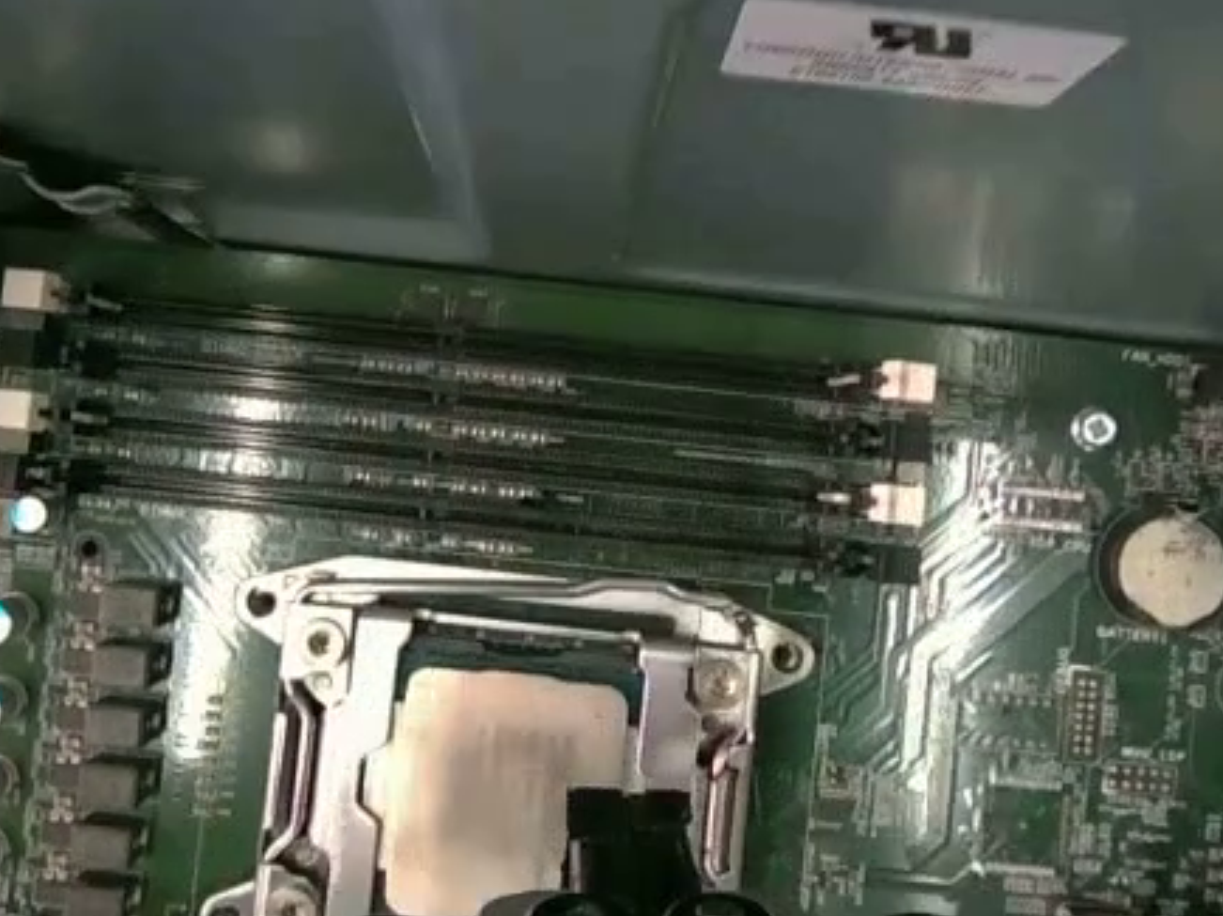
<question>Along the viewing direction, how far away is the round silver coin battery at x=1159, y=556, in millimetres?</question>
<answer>Roughly 196 millimetres</answer>
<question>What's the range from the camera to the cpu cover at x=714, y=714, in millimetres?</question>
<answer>Roughly 193 millimetres</answer>
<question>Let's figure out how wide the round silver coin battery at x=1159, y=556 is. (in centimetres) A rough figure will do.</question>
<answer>Roughly 2 centimetres</answer>
